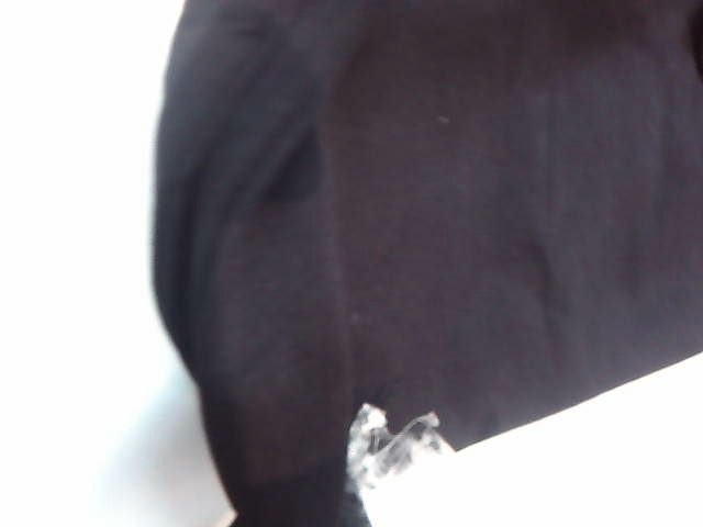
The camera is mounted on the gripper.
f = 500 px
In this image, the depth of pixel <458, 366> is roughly 14.6 cm.
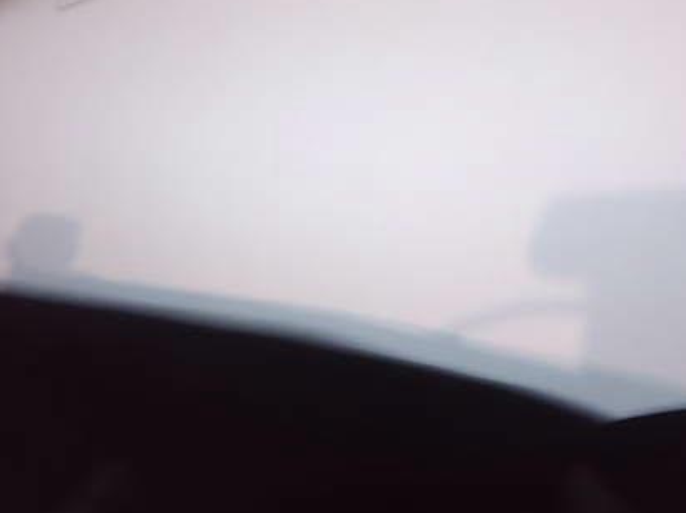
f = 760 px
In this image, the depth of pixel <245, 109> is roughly 38.7 cm.
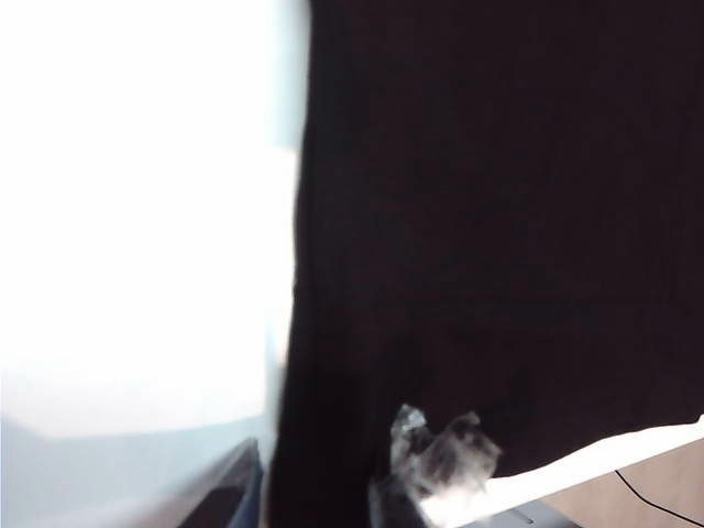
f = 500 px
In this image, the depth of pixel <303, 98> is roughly 9.2 cm.
